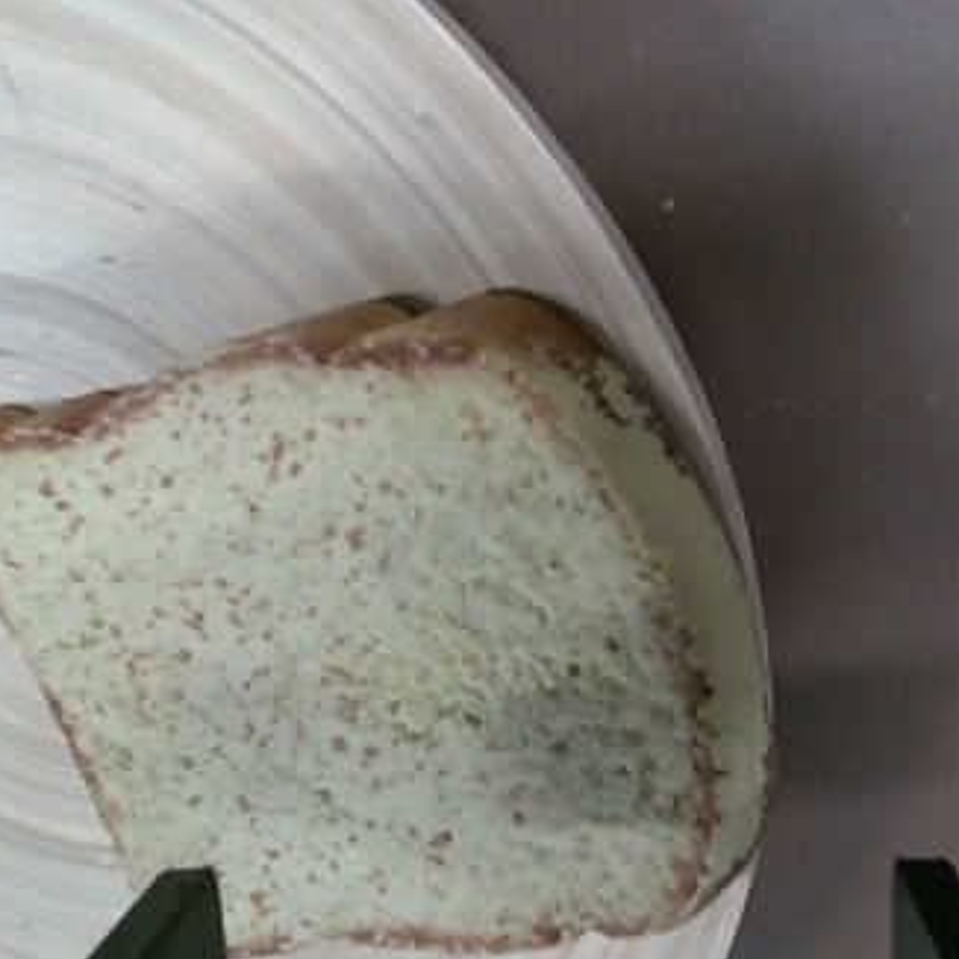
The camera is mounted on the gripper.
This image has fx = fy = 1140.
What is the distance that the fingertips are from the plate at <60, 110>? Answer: approx. 5.7 in
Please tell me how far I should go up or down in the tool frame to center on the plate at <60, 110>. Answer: up: 4.5 in
